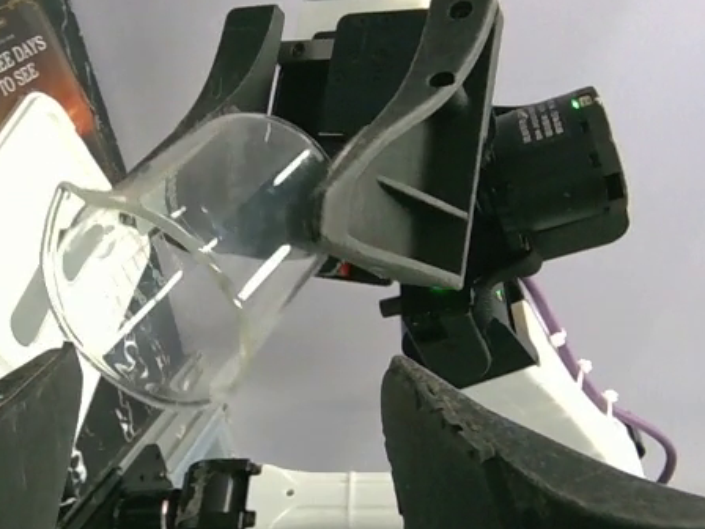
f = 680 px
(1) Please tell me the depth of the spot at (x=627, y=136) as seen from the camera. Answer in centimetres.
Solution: approximately 73.4 centimetres
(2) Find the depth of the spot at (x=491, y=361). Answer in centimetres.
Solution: approximately 37.7 centimetres
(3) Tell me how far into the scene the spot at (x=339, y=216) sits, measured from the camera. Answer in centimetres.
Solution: approximately 17.6 centimetres
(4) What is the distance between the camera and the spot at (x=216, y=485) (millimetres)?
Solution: approximately 569 millimetres
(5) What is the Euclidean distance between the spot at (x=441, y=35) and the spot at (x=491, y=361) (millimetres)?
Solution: approximately 196 millimetres
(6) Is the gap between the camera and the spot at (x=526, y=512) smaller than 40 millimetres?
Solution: no
